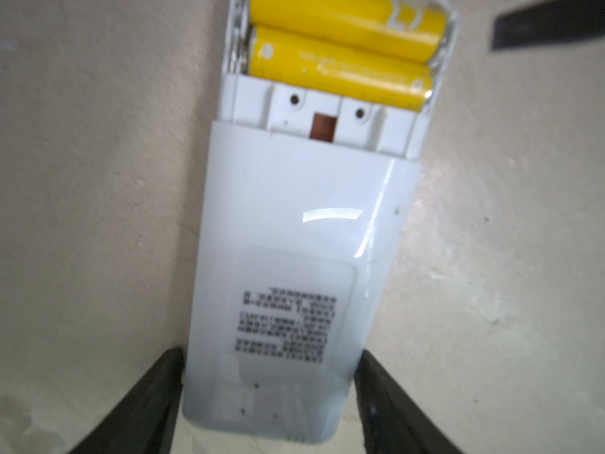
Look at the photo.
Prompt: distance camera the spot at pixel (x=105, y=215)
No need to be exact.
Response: 0.07 meters

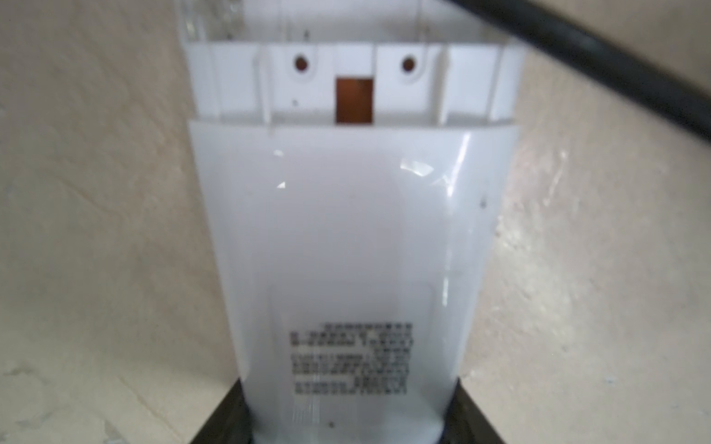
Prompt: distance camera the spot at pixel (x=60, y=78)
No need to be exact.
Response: 0.06 meters

